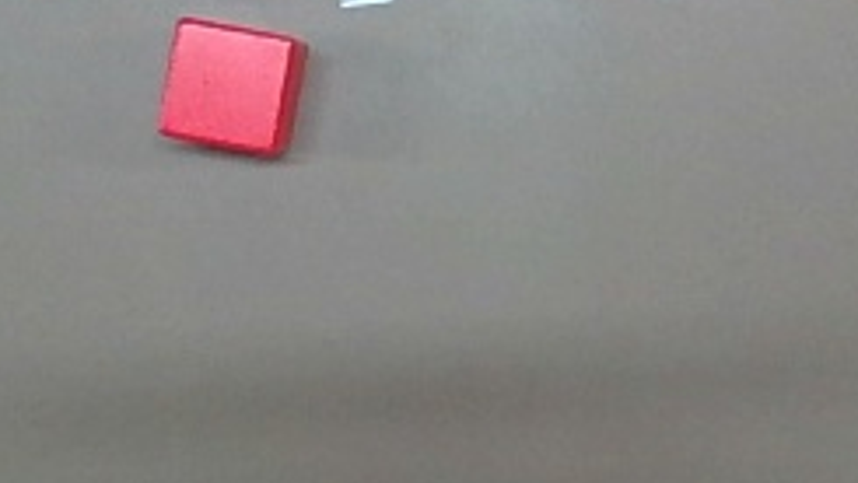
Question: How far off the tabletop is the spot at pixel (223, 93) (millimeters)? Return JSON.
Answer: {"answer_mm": 48}

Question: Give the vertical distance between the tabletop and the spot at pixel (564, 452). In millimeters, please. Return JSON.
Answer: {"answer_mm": 0}

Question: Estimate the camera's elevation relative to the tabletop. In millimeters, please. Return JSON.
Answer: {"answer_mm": 607}

